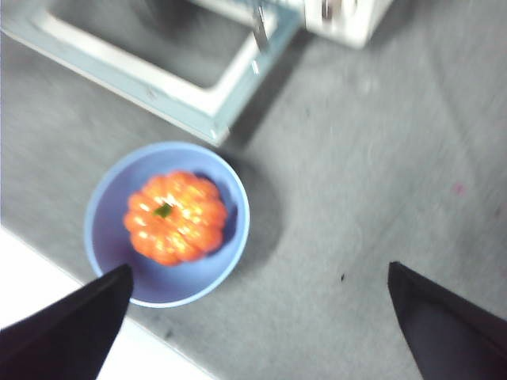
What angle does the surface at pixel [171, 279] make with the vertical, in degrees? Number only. 40
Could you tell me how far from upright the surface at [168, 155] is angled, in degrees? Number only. 18
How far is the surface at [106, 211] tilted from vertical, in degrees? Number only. 23
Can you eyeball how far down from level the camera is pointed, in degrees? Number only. 73
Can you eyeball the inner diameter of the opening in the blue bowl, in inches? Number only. 5
